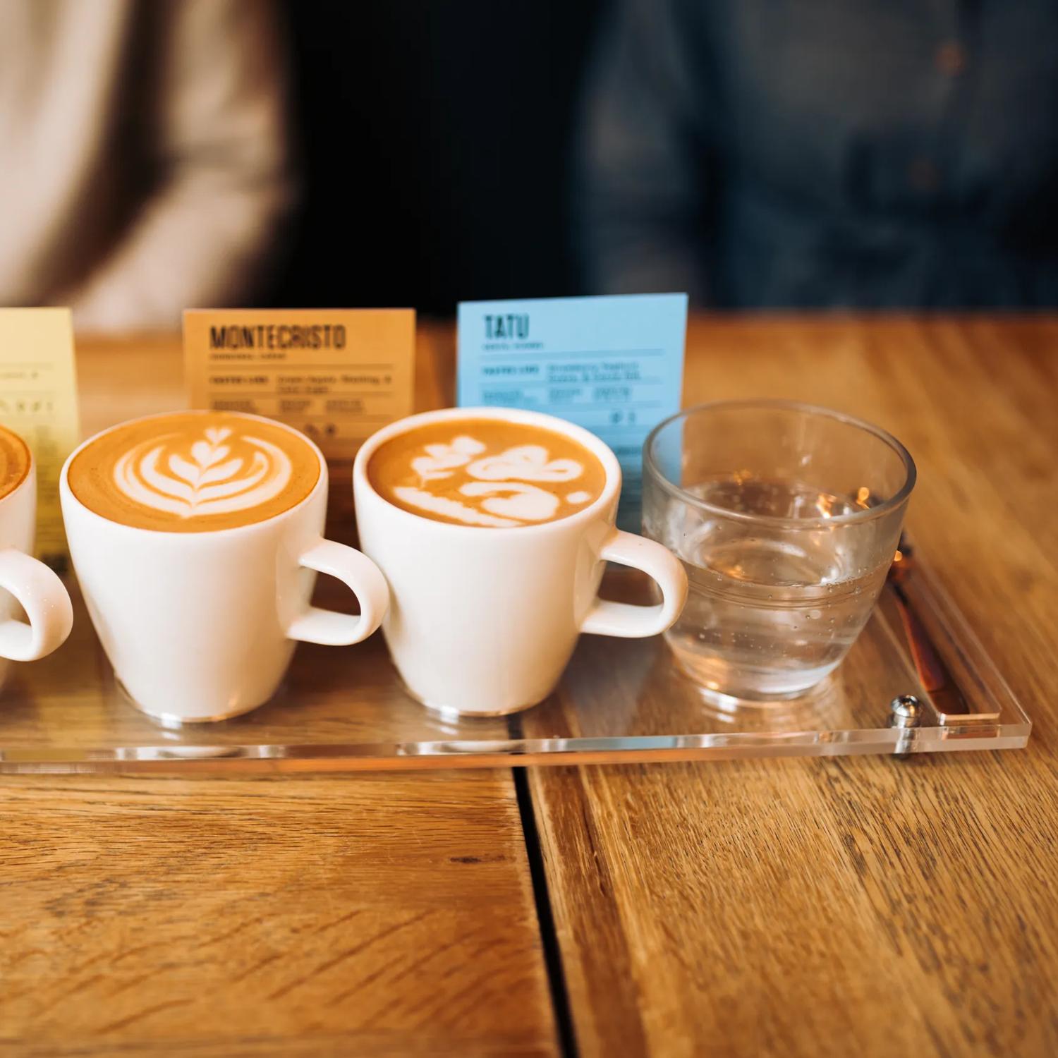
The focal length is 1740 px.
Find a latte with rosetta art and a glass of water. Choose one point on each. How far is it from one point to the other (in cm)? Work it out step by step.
Latte with rosetta art: at (195, 471), depth ≈ 44.2 cm
Glass of water: at (772, 537), depth ≈ 43.5 cm
Difference across the image ≈ 14.6 cm
Depth difference = 44.2 − 43.5 = 0.7 cm
Straight-line distance = √(difference across the image² + depth difference²) = √(14.6² + 0.7²) = 14.6 cm
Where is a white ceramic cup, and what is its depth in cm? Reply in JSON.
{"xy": [501, 585], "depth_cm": 42.2}
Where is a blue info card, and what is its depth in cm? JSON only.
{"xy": [581, 366], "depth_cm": 48.6}
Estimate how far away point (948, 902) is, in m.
0.413
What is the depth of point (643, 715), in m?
0.460
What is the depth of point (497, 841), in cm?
42.5
